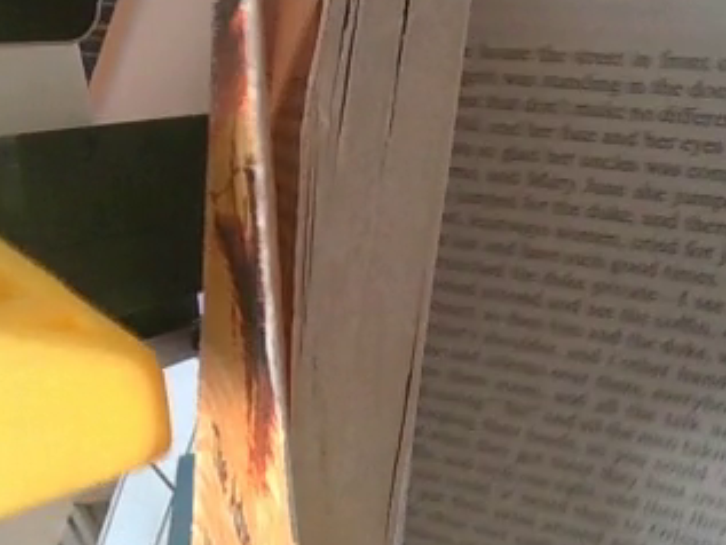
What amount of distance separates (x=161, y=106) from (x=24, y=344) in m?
0.705

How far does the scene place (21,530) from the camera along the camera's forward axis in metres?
0.818

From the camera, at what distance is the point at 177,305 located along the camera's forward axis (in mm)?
219

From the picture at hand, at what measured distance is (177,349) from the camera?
0.223 meters

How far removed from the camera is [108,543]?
752 mm

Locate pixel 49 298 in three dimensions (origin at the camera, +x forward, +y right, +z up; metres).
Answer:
(0.120, -0.042, -0.004)

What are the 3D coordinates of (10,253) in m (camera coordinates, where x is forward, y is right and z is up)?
(0.130, -0.052, 0.003)

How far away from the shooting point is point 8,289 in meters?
0.119

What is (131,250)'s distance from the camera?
204 millimetres

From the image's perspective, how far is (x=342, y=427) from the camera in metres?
0.082

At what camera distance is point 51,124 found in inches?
7.60

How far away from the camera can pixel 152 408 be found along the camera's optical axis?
11.4cm

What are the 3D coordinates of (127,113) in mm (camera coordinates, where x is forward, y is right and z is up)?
(774, -204, 137)
